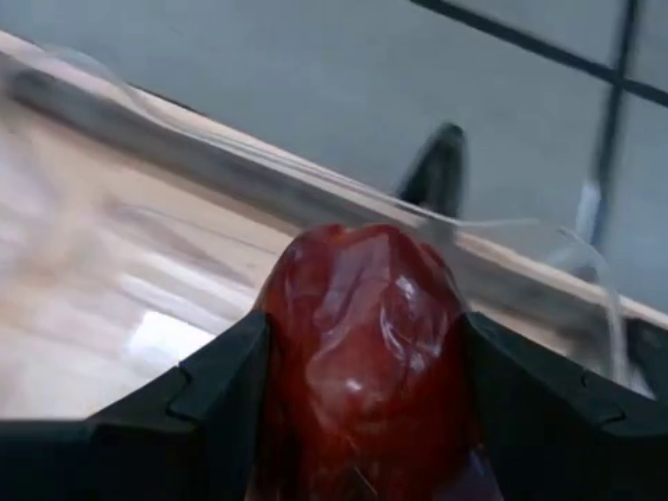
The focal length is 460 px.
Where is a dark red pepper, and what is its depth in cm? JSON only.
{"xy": [369, 430], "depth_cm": 8.2}
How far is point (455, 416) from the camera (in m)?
0.09
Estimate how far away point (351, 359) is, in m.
0.09
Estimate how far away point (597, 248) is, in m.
1.32
